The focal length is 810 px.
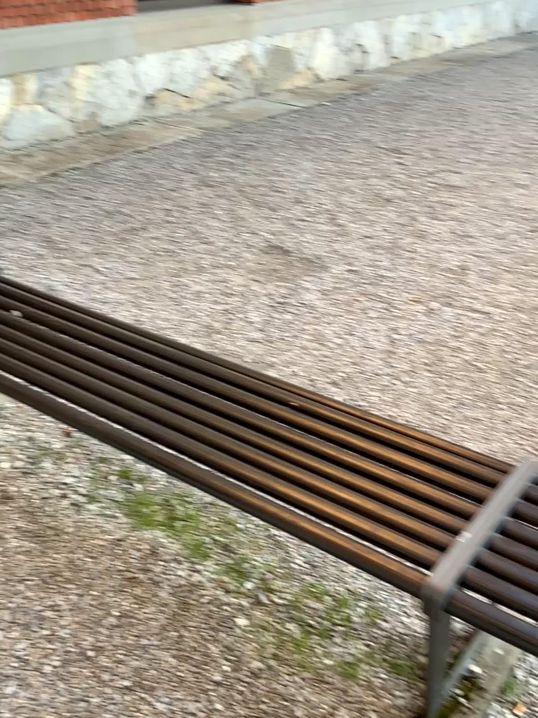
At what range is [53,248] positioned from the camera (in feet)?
14.8

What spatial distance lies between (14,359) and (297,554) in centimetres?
100

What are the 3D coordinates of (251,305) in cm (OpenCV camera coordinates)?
(-8, -26, 389)

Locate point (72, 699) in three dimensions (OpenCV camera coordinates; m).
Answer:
(-0.45, 0.78, 1.87)

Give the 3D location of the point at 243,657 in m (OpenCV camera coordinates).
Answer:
(-0.06, 0.73, 2.00)

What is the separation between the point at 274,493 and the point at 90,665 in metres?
0.65

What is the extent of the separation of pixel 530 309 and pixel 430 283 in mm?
529

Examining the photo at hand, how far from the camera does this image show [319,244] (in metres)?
4.61

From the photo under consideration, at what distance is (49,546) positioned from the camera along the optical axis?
235 centimetres

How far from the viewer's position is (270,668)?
6.47ft

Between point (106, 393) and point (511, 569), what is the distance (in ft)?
3.67

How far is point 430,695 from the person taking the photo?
1.81 m

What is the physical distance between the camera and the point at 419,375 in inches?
130

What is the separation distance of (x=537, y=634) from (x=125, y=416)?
1084mm

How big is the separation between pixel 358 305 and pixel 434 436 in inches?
52.1

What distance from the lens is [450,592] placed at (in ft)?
5.08

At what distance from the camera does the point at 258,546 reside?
7.73 feet

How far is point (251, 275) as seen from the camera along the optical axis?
4219 mm
